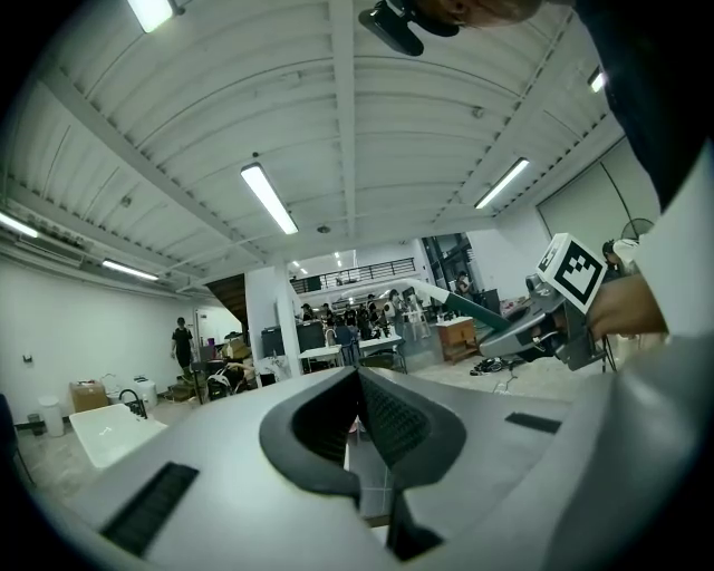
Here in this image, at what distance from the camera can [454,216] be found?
3.42 m

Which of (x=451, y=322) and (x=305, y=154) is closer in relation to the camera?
(x=305, y=154)

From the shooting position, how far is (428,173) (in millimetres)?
2007

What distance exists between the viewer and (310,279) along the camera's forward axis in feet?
21.11

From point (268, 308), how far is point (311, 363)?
69.97 inches

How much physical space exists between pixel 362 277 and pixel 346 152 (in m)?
5.04

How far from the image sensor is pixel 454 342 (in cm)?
278.3

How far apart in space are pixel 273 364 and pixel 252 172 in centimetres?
264.6

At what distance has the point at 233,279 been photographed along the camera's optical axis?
3.65 m

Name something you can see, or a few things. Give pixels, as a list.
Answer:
- squeegee handle [473,313]

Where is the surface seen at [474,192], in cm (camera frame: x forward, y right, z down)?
(250.9, 217.5, -172.2)

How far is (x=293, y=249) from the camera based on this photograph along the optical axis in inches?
131.43

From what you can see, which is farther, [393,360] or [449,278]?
[449,278]

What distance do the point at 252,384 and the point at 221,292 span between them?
2564mm

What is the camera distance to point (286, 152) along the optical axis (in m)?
1.35

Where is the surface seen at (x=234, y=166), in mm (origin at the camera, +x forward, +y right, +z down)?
(1288, -1251, -1219)

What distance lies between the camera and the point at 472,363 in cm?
251.3

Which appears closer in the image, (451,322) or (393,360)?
(393,360)
